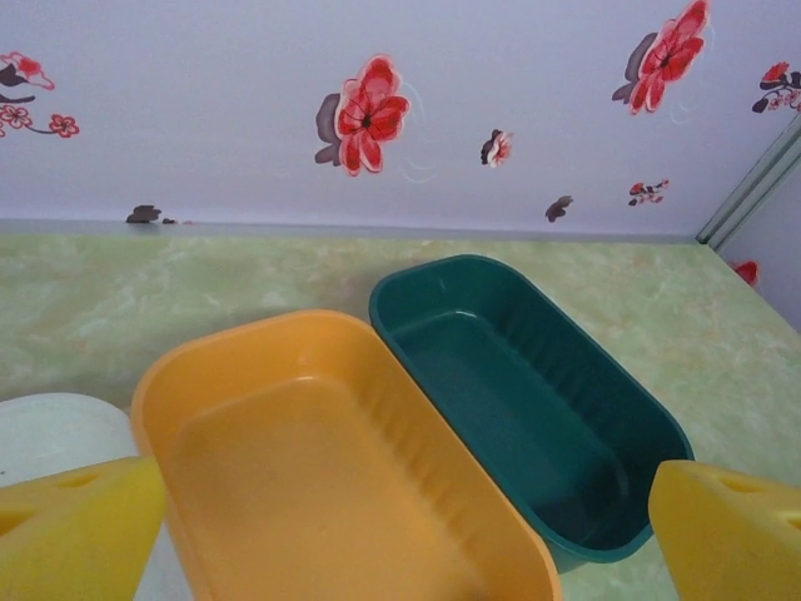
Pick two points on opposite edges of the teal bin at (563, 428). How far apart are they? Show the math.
Actual span ≈ 24.5 cm
Opposite edges: (438, 260), (649, 537)
Span in pixels = √((649 - 438)² + (537 - 260)²) = 348 px
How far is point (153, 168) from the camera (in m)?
0.445
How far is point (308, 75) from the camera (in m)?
0.428
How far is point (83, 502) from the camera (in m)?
0.072
